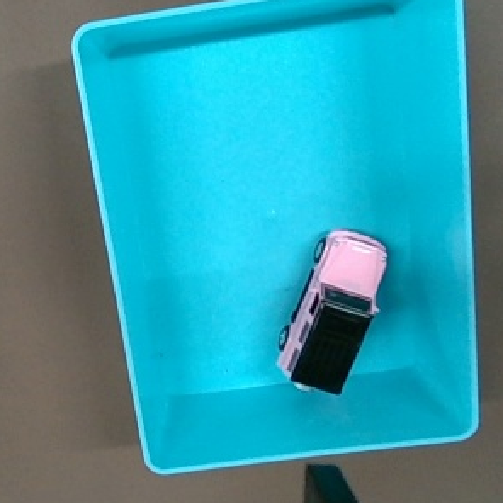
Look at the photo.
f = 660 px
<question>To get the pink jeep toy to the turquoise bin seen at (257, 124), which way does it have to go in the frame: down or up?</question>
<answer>up</answer>
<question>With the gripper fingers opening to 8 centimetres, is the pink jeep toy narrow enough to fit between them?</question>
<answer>yes</answer>
